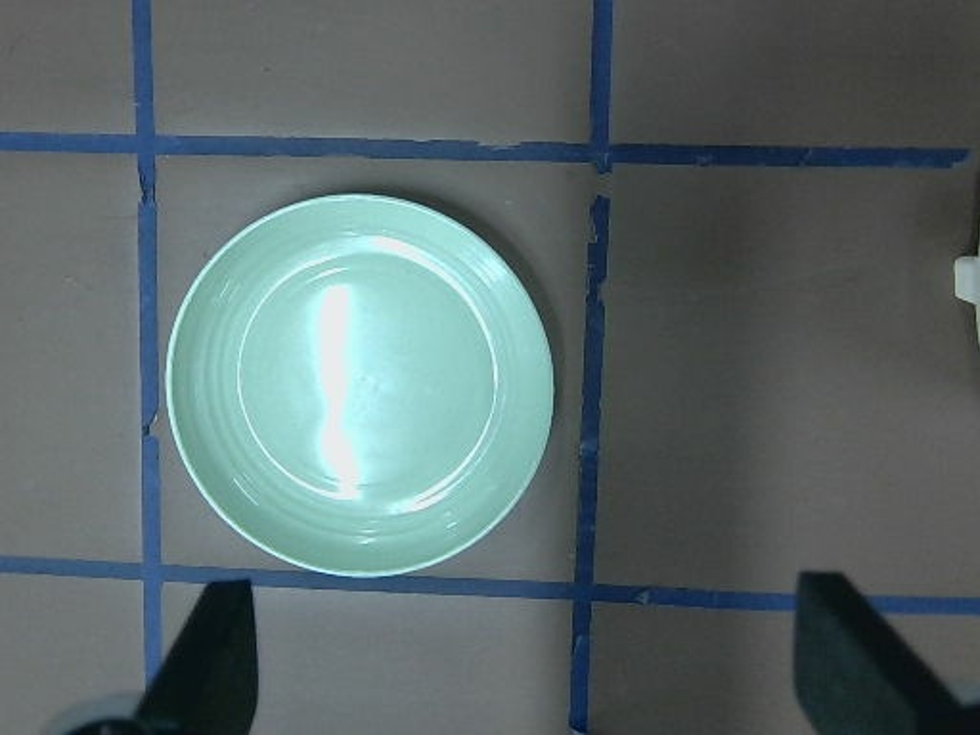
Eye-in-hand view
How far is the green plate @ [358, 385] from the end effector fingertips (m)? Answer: 0.323m.
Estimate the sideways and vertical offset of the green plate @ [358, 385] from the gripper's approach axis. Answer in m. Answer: Left 0.061m; down 0.034m.
